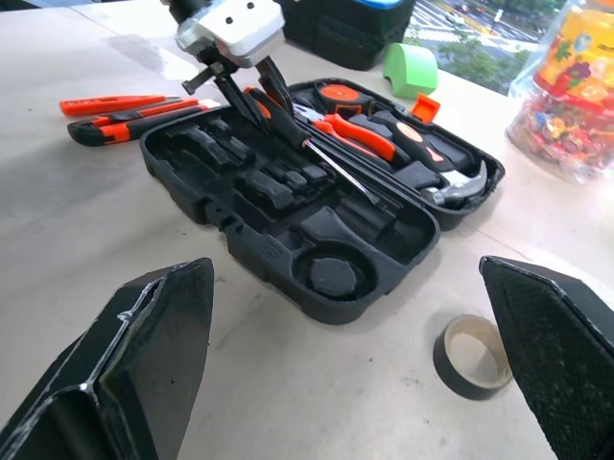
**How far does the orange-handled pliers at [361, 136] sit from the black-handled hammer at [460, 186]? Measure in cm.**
10.8

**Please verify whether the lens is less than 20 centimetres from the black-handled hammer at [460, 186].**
no

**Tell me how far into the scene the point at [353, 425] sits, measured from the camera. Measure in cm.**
20.9

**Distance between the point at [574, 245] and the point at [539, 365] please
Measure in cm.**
34.5

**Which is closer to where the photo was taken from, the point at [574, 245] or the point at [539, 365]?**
point at [539, 365]

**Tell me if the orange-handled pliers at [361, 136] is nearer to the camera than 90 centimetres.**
yes

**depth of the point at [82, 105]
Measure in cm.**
37.0

